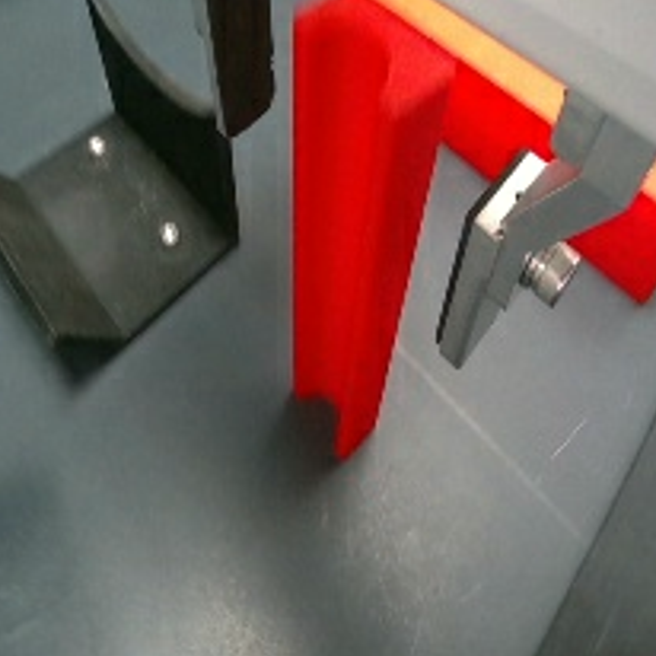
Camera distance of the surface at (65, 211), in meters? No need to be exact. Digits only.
0.28

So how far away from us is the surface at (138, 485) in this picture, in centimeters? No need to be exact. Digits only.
22

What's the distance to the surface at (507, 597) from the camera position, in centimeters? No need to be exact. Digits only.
21

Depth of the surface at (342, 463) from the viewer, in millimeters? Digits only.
234

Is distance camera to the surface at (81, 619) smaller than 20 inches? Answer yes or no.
Yes

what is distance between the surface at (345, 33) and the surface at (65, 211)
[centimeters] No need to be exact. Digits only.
22

